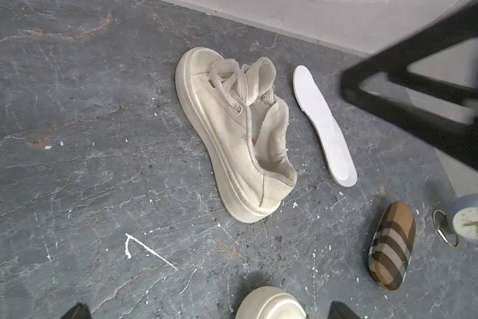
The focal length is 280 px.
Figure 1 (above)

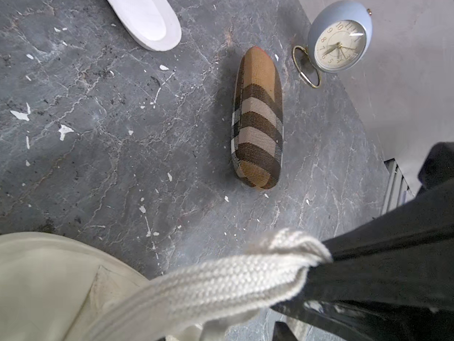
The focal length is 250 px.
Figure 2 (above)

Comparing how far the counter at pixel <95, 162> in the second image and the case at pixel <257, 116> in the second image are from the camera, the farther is the case.
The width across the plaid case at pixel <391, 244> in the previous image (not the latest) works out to 65 mm.
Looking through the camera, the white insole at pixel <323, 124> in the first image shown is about 523 mm away.
